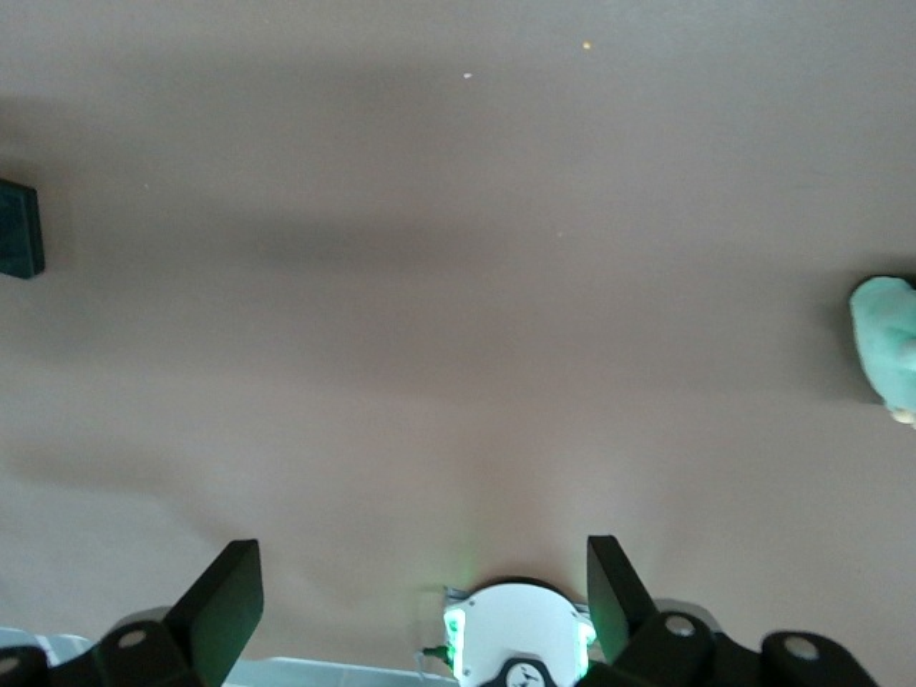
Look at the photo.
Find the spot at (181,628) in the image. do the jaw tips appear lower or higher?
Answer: In the image, the jaw tips appear higher than the spot at (181,628).
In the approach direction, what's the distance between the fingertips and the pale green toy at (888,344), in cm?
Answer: Estimated 23.6 centimeters.
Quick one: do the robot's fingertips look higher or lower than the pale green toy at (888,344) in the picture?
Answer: The robot's fingertips are lower in the picture.
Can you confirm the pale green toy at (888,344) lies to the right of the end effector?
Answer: yes
